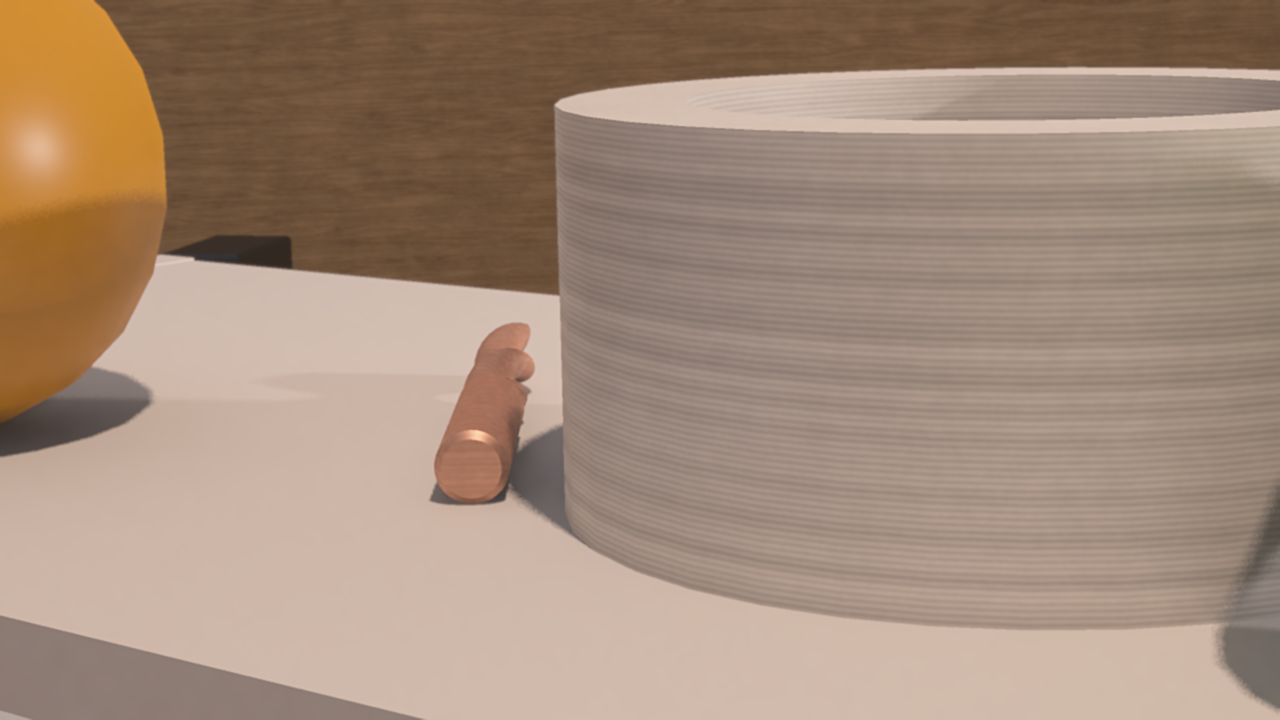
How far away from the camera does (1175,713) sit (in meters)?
0.202

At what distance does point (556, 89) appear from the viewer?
12.519 feet

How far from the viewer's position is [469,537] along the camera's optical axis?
10.48 inches

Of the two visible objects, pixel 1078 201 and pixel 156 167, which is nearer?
pixel 1078 201

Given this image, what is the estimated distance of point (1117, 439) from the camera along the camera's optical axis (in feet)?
0.731

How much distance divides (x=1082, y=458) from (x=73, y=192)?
14.3 cm

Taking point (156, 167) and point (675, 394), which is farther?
point (156, 167)

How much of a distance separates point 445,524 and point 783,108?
7.1 centimetres

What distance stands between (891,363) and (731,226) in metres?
0.021

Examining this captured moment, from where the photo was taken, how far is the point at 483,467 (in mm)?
280

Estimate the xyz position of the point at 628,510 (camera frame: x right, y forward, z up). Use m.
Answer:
(-0.001, 0.250, -0.016)

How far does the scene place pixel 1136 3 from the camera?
389.8cm

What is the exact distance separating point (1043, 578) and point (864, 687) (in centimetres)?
2.6

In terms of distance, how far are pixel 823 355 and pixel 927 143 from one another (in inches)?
0.92

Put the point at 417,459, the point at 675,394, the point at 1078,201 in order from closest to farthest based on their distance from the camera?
the point at 1078,201 → the point at 675,394 → the point at 417,459

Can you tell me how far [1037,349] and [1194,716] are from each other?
39mm

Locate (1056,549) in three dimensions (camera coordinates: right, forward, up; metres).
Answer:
(0.040, 0.225, -0.018)

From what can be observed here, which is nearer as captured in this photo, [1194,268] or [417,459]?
[1194,268]

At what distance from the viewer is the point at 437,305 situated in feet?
1.431

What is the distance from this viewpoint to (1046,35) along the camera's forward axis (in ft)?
12.763

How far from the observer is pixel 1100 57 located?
12.818 ft

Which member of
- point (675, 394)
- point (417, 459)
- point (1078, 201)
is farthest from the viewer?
point (417, 459)

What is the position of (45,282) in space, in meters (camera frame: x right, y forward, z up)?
(-0.077, 0.301, 0.010)
